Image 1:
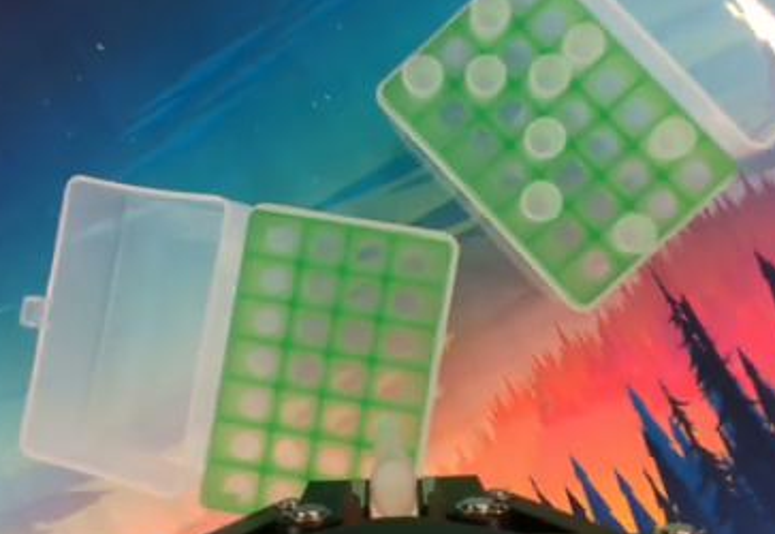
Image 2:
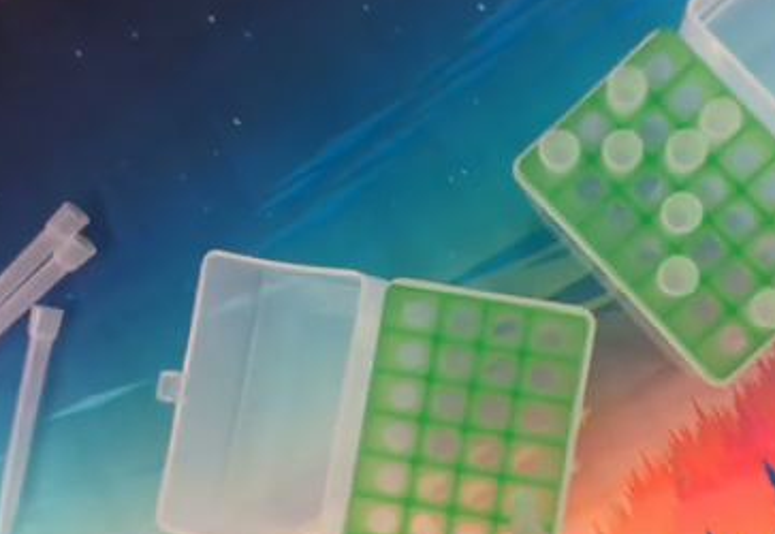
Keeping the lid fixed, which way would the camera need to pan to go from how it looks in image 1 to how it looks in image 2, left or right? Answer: left
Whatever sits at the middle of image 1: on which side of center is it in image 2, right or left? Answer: right
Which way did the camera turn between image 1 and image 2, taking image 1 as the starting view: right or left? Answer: left
